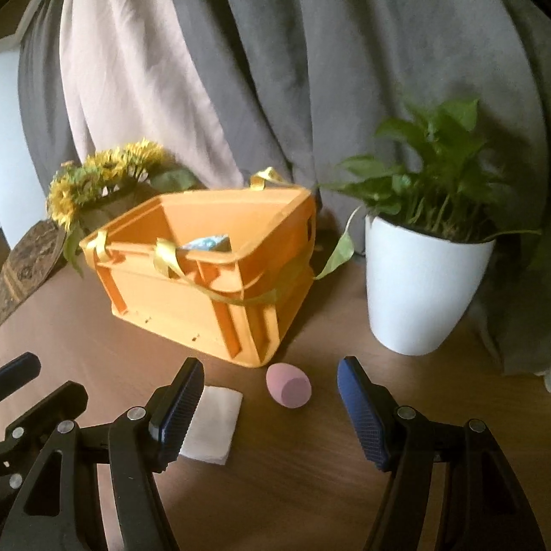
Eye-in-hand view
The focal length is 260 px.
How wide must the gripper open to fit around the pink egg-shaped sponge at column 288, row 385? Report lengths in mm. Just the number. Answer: 43
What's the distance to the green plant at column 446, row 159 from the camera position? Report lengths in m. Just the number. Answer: 0.133
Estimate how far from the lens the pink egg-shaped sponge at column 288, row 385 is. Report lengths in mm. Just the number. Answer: 226
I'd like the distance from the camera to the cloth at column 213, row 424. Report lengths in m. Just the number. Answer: 0.225
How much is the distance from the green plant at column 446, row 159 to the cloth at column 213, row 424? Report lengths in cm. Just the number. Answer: 29.7
